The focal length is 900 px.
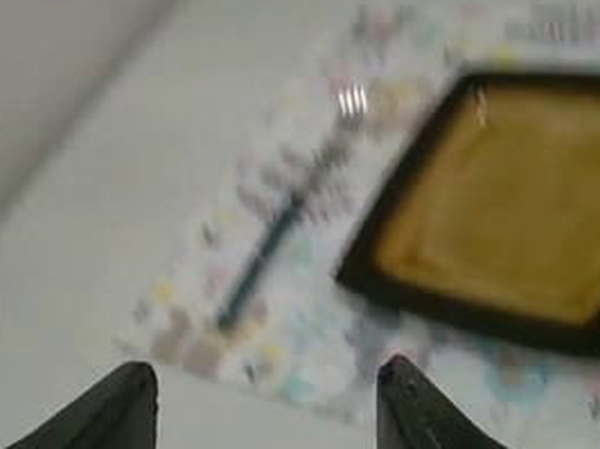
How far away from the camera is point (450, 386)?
1.631ft

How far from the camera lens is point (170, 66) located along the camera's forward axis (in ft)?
2.865

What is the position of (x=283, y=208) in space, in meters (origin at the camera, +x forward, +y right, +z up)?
(0.660, -0.012, 0.011)

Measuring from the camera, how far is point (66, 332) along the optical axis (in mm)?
690

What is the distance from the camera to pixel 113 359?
645 mm

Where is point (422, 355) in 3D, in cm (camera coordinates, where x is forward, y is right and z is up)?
(51.8, 7.2, -7.6)

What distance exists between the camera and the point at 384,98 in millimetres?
685

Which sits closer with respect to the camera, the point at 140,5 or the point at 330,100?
the point at 330,100

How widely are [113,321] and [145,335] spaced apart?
0.133 feet

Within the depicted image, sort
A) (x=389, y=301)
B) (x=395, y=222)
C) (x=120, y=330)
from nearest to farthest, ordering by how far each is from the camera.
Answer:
1. (x=389, y=301)
2. (x=395, y=222)
3. (x=120, y=330)

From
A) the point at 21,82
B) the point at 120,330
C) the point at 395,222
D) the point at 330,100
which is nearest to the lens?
the point at 395,222

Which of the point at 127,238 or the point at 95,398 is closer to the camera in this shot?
the point at 95,398

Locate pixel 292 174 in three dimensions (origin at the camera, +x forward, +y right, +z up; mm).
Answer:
(678, -6, 37)

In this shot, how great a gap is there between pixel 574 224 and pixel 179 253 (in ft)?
0.987

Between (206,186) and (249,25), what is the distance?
204 mm

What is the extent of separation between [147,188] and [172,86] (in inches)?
5.16

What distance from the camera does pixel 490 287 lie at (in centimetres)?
51.9

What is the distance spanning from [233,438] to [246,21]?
0.450 m

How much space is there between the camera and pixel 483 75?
2.025 ft

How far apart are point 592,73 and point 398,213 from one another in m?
0.152

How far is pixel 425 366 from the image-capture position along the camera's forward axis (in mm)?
511

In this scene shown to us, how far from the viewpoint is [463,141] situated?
0.602m

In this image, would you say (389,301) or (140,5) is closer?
(389,301)
